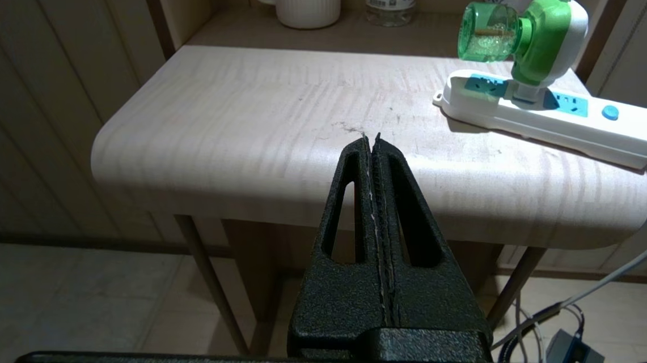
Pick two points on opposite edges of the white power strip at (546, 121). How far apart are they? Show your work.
Real size ≈ 4.8 cm
Endpoints: (542, 140), (555, 87)
Size in pixels = √((555 − 542)² + (140 − 87)²) = 55 px
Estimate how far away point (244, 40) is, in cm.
47.7
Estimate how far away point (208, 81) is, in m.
0.395
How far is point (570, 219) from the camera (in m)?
0.293
